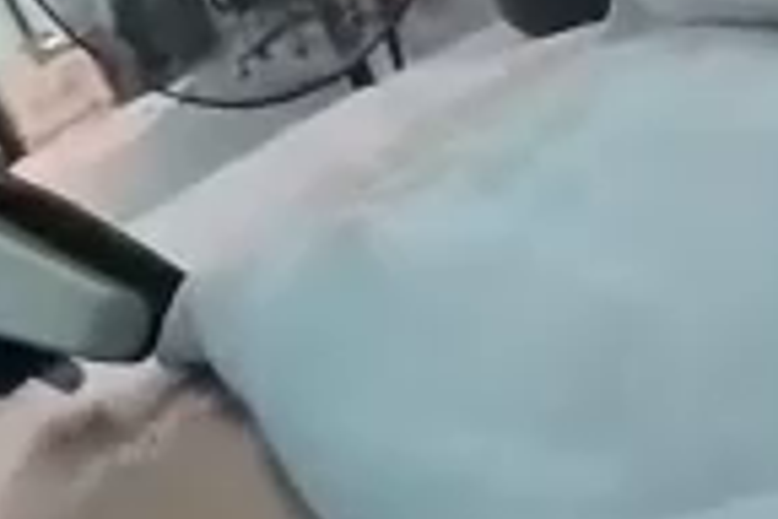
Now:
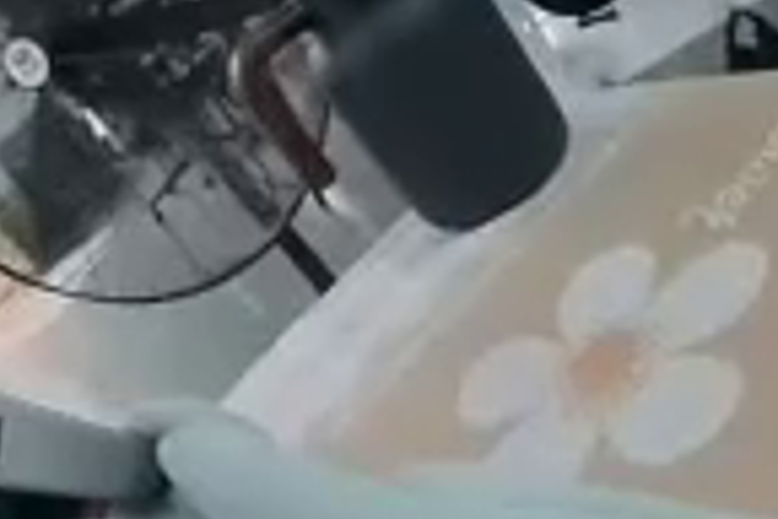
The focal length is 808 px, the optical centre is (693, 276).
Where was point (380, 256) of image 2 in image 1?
[452, 55]
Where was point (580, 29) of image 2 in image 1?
out of view
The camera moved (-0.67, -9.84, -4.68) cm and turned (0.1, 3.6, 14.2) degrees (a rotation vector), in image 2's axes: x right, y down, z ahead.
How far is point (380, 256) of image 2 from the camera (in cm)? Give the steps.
Match in image 1: (452, 55)
Lens distortion: too large to triangulate
Estimated depth ~ 62.5 cm
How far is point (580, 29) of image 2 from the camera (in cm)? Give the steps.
Match in image 1: out of view, so can't triangulate
Estimated depth ~ 100.3 cm
